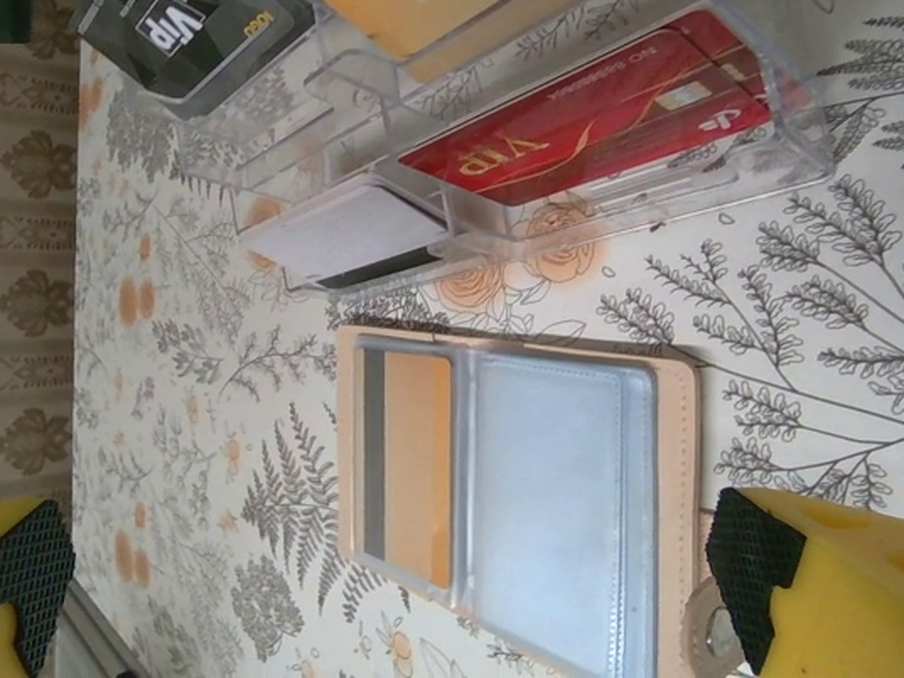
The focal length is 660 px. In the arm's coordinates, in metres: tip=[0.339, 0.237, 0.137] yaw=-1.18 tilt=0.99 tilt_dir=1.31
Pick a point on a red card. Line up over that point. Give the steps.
Red card: at (655, 100)
Where the gripper would land: (748, 431)
Gap right in the picture: about -0.001 m
Gap up in the picture: about 0.082 m
Picture right, in the arm's axes = (cos(yaw), sin(yaw)) = (cos(-1.18), sin(-1.18)) = (0.381, -0.925)
Picture up, in the arm's axes = (-sin(yaw), cos(yaw)) = (0.925, 0.381)
Move = gap right * picture right + gap up * picture up = -0.001 * (0.381, -0.925) + 0.082 * (0.925, 0.381) = (0.075, 0.032) m
Target = tip + move = (0.339, 0.237) + (0.075, 0.032) = (0.414, 0.269) m
Length of the move = sqrt(0.075^2 + 0.032^2) = 0.082 m
Already lined up (within 0.02 m)? 0.082 >= 0.02, so no
